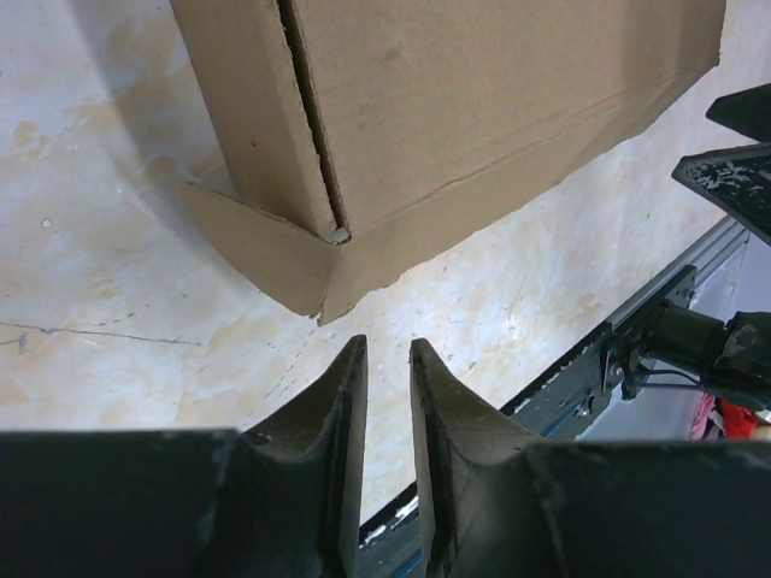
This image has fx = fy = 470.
**How far must the jaws travel forward to reach the level of the box @ x=482, y=96?
a) 98mm
b) 24mm
c) 61mm
d) 38mm**
c

**how far left or right do the fingers have to go to be in line with the box @ x=482, y=96
a) left 27mm
b) right 27mm**
b

